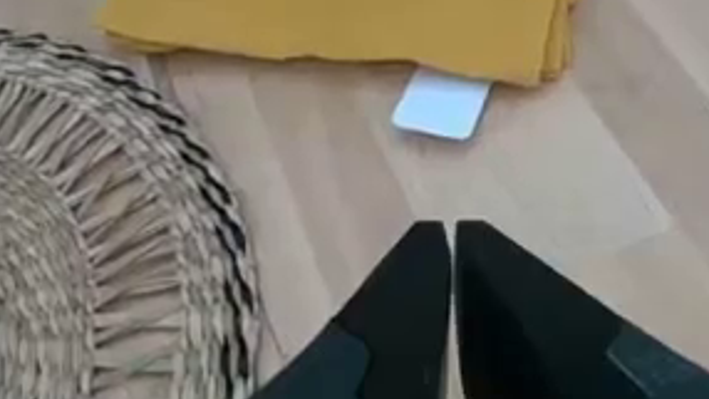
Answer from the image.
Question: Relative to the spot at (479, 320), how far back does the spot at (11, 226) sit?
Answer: 274 millimeters.

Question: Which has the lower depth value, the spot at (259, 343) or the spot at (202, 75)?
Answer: The spot at (259, 343).

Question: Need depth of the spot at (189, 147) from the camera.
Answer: 366 millimeters.

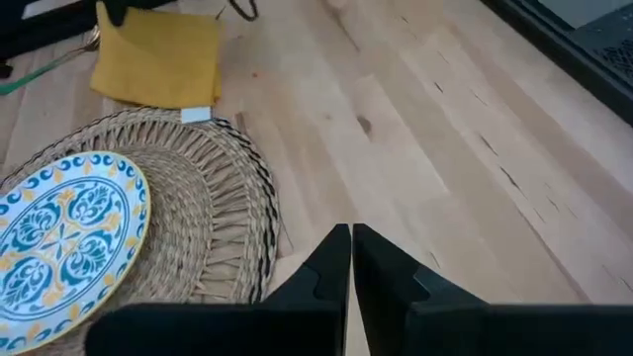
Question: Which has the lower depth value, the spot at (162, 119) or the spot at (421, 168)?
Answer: The spot at (421, 168).

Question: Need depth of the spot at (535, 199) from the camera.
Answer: 280 millimeters.

